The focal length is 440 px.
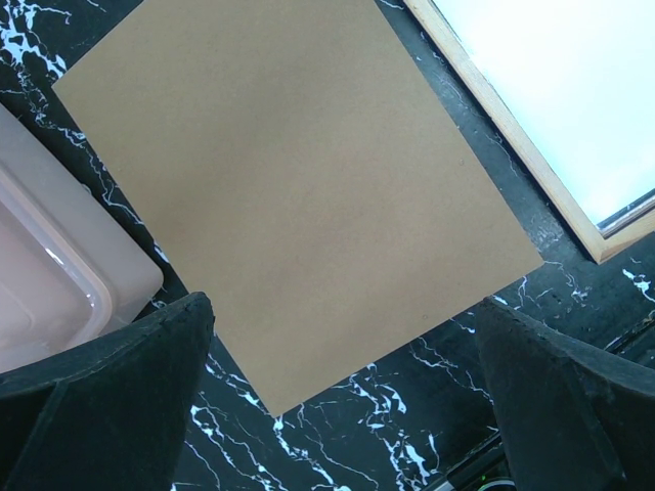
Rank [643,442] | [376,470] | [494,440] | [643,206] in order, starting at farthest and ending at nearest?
[376,470]
[494,440]
[643,206]
[643,442]

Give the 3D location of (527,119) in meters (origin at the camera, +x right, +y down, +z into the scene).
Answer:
(0.169, -0.107, 0.365)

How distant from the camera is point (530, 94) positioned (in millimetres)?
362

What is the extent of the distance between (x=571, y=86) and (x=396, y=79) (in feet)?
0.475

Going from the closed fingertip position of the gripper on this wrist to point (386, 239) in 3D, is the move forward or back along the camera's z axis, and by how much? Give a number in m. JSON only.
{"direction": "forward", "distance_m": 0.253}

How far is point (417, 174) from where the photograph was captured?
388mm

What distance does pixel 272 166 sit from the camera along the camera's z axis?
16.42 inches

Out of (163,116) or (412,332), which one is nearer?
(412,332)

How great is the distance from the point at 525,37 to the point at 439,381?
1.022ft

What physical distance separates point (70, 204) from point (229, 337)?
0.192 metres

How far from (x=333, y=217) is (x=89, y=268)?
205 mm

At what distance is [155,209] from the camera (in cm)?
45.1

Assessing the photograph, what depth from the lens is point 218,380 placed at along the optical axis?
465mm

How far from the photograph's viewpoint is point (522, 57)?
36.0 cm

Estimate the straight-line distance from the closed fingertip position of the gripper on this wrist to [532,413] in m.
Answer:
0.068

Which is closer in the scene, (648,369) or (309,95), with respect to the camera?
(648,369)

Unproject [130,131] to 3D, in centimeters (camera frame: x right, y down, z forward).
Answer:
(-19.4, -11.3, 44.5)

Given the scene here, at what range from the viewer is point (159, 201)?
0.449 metres

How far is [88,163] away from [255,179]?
0.184 meters

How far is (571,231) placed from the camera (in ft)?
1.209

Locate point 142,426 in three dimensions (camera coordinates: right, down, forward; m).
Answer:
(-0.042, 0.041, 0.102)

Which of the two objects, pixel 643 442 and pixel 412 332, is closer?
pixel 643 442

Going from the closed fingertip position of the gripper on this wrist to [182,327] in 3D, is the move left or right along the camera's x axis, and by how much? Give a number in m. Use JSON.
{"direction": "left", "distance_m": 0.045}

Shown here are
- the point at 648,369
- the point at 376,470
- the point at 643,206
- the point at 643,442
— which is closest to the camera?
the point at 643,442

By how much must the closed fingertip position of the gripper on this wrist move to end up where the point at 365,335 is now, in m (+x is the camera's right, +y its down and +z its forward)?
(0.032, 0.066, 0.270)

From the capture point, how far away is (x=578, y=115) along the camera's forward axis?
1.167 feet

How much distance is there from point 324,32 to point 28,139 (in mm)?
308
